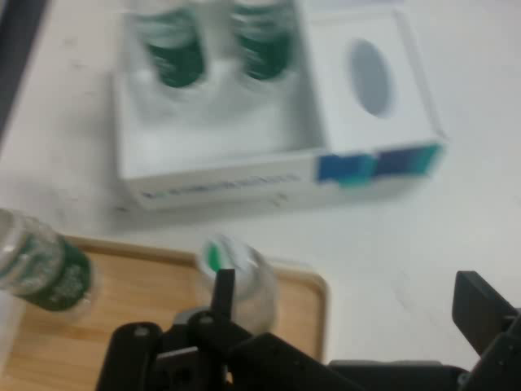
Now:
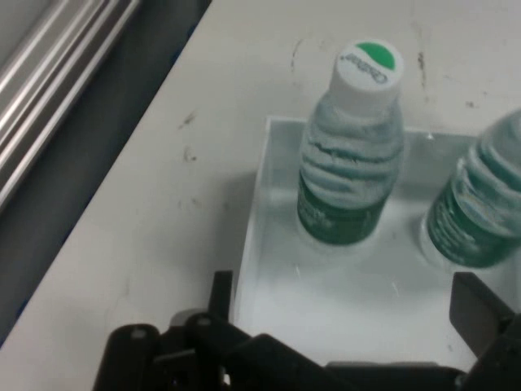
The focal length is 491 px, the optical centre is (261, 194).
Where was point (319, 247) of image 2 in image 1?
[182, 97]
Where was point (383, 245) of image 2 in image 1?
[226, 88]
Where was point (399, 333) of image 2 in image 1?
[243, 136]
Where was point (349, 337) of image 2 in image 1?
[213, 146]
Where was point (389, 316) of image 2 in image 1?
[236, 128]
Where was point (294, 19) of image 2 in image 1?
out of view
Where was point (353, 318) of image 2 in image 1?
[213, 135]
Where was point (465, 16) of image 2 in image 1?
out of view
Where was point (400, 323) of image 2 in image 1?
[243, 131]
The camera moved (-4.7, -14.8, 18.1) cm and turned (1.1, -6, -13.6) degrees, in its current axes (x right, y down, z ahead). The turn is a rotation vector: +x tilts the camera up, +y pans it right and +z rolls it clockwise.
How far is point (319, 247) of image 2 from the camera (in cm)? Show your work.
Same point in image 1: (182, 97)
Lens distortion: small
With the camera's turn undone = (182, 97) rotated by (-1.1, 6, 13.6) degrees = (257, 98)
Disparity in y = 98 - 247 = -149 px
Pixels from centre = 98 - 194 = -96 px
Depth = (focal length · move down - pixels from centre · move ahead) / disparity = (491 · (-14.8) - (-96) · 18.1) / (-149) = (-7266.8 - (-1737.6)) / (-149) = -5529.2 / (-149) = 37.1 cm
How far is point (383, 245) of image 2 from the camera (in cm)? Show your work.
Same point in image 1: (226, 88)
Lens distortion: small
With the camera's turn undone = (226, 88) rotated by (-1.1, 6, 13.6) degrees = (302, 99)
Disparity in y = 99 - 245 = -146 px
Pixels from centre = 99 - 194 = -95 px
Depth = (focal length · move down - pixels from centre · move ahead) / disparity = (491 · (-14.8) - (-95) · 18.1) / (-146) = (-7266.8 - (-1719.5)) / (-146) = -5547.3 / (-146) = 38.0 cm
